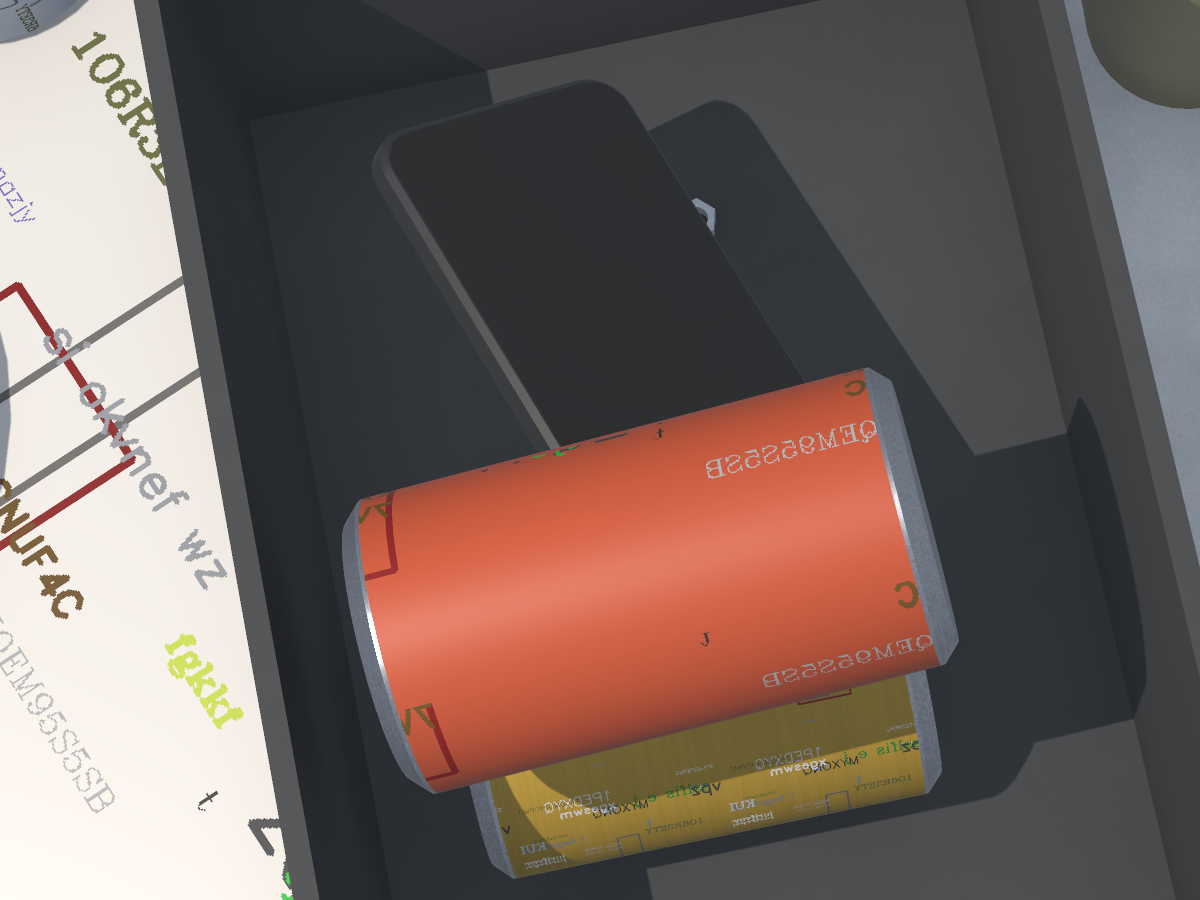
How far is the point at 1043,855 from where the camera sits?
3.419 ft

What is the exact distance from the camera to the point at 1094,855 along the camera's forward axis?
1041mm

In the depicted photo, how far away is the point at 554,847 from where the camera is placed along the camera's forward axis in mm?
1000

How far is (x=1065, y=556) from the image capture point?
1.061 m

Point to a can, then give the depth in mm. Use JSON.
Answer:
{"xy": [647, 582], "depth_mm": 881}

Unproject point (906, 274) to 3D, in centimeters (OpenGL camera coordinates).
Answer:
(7.8, 4.5, -108.2)

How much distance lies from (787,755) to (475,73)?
21.9 centimetres

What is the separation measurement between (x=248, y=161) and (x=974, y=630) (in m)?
0.219

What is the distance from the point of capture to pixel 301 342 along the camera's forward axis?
108.9 centimetres

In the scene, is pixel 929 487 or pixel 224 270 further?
pixel 929 487

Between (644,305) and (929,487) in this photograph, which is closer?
(644,305)

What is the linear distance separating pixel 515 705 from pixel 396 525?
0.046m

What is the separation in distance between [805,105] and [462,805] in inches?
7.97

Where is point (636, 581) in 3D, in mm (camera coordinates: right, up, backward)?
(8, -27, -882)

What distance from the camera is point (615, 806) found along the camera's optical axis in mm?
993

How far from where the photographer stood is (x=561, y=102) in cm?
101.4

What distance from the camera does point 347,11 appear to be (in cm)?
104.6

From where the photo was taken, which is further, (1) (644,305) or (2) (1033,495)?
(2) (1033,495)
